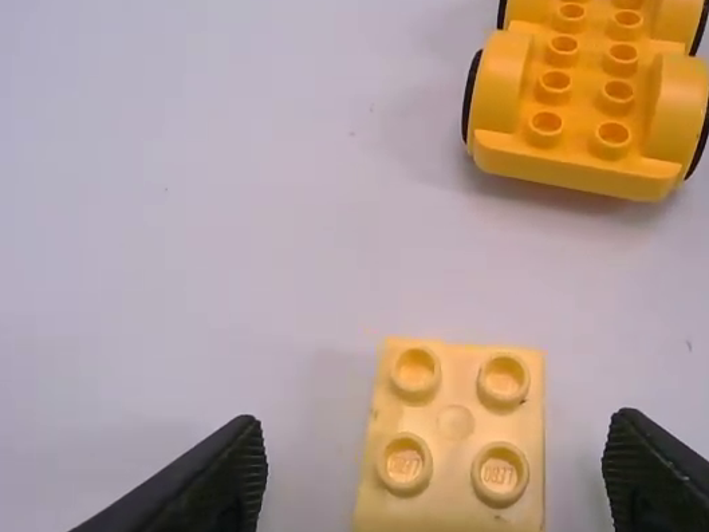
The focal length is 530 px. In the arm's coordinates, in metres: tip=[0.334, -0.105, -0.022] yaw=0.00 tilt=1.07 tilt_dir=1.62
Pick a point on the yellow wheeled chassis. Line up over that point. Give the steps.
Yellow wheeled chassis: pixel (583, 102)
Where the gripper would land: (436, 442)
Gap right in the image ≈ 0.040 m
Gap up in the image ≈ 0.085 m
Image right, in the arm's axes = (cos(yaw), sin(yaw)) = (cos(0.00), sin(0.00)) = (1.000, 0.000)
Image up, in the arm's axes = (-sin(yaw), cos(yaw)) = (0.000, 1.000)
Move = gap right × image right + gap up × image up = 0.040 × (1.000, 0.000) + 0.085 × (0.000, 1.000) = (0.040, 0.085) m
Target = tip + move = (0.334, -0.105) + (0.040, 0.085) = (0.374, -0.020) m
Distance to move = √(0.040² + 0.085²) = 0.094 m
Already lined up (within 0.02 m)? 0.094 ≥ 0.02, so no
